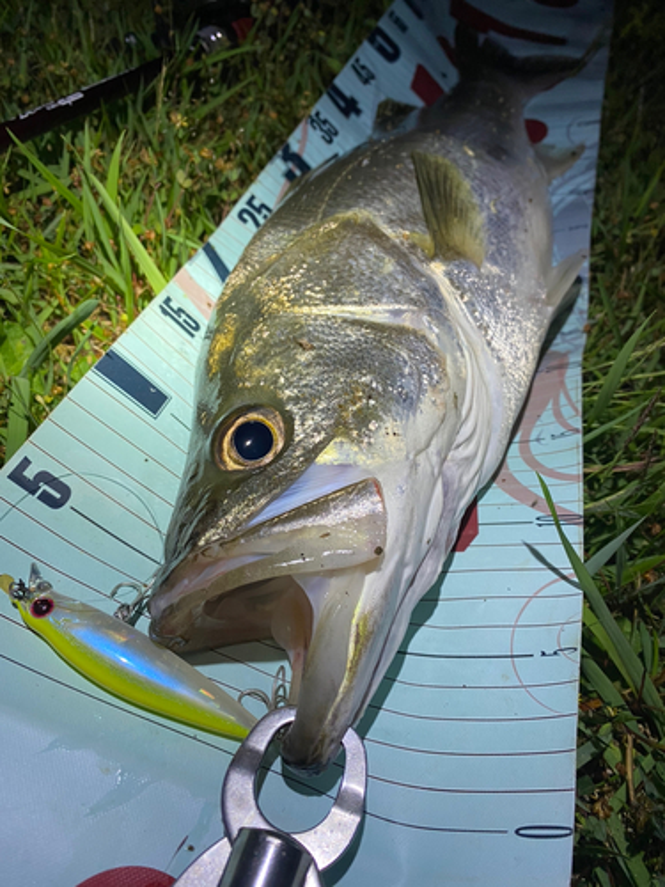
- The grass blade @ (132,238) — depth? No need to be exact.
- 39 cm
